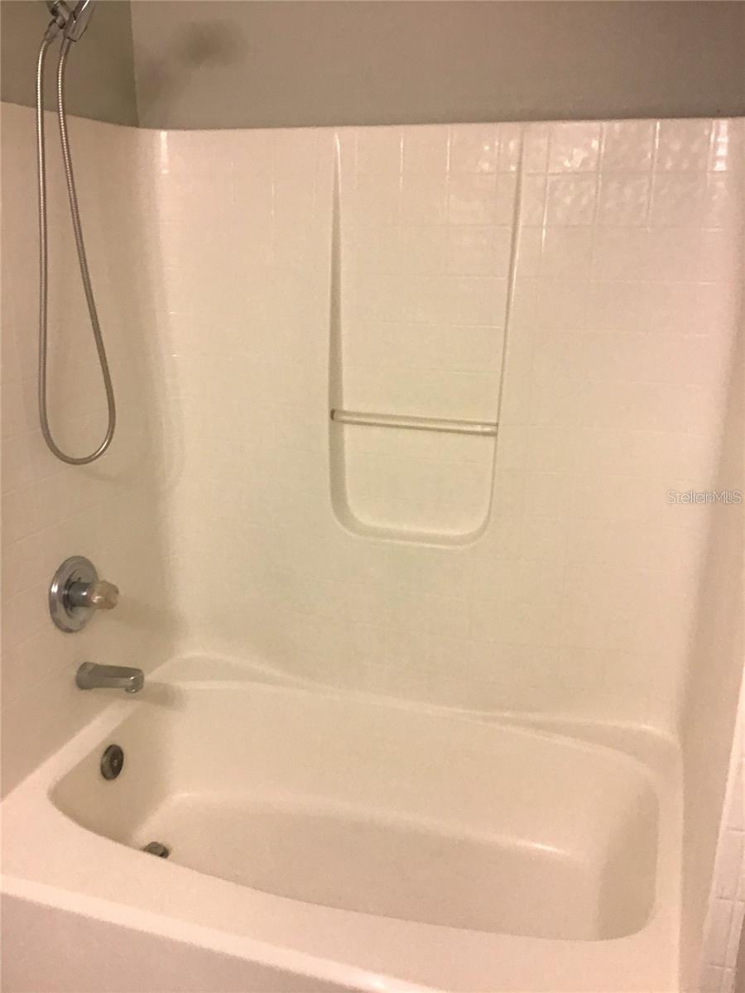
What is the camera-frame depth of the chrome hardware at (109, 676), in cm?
206.2
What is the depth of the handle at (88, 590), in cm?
200.5
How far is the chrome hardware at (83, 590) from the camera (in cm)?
200.5
